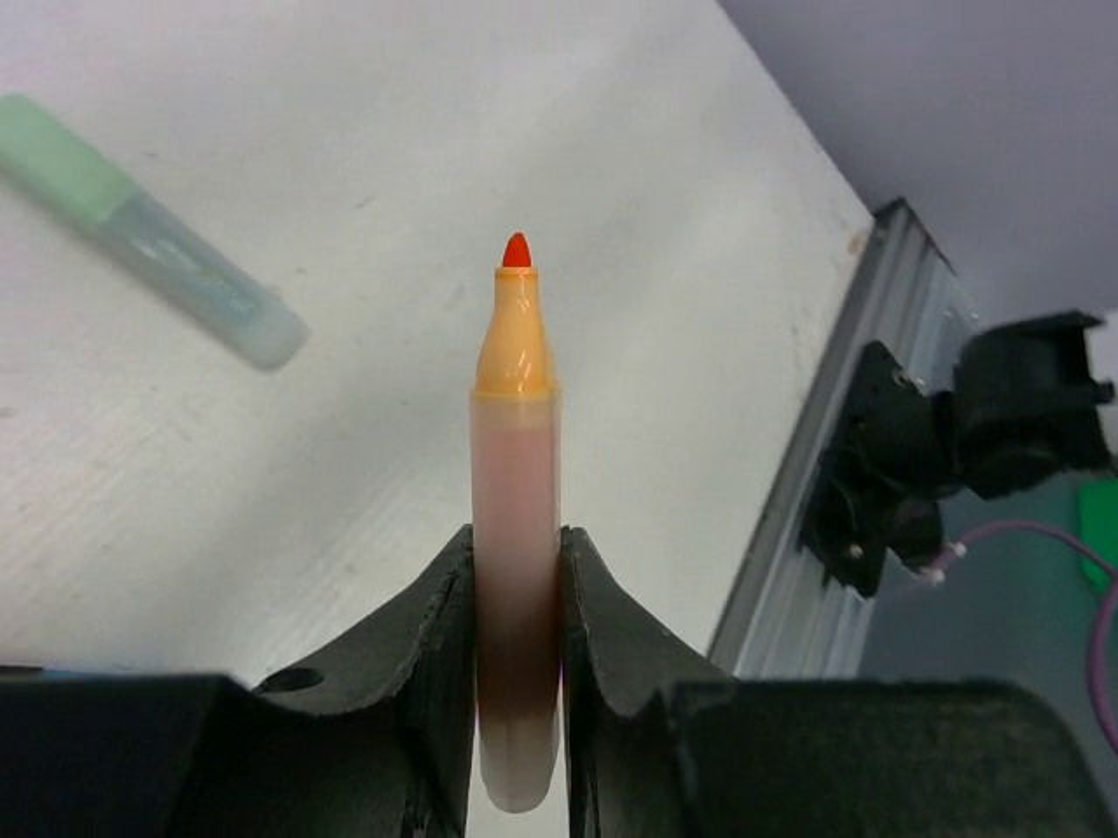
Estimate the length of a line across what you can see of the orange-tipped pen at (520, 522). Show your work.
True size ≈ 1.5 cm
Endpoints: (474, 522), (558, 522)
Apparent size = 558 - 474 = 84 px
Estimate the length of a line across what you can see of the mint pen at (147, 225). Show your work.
True size ≈ 2.4 cm
Endpoints: (120, 260), (162, 206)
Apparent size = √((162 - 120)² + (260 - 206)²) = 68 px
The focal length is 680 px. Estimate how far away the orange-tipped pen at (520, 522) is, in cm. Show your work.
Distance = focal length × true size / apparent size = 680 × 1.5 / 84 = 12.1 cm
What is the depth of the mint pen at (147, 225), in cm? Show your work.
Distance = focal length × true size / apparent size = 680 × 2.4 / 68 = 24.0 cm
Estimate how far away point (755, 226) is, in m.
0.488
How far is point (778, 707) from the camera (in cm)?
3.3
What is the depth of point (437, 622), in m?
0.094
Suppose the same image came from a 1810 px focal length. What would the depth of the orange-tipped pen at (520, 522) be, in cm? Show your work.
Distance = focal length × true size / apparent size = 1810 × 1.5 / 84 = 32.3 cm
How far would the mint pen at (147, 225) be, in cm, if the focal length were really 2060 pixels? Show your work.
Distance = focal length × true size / apparent size = 2060 × 2.4 / 68 = 72.7 cm
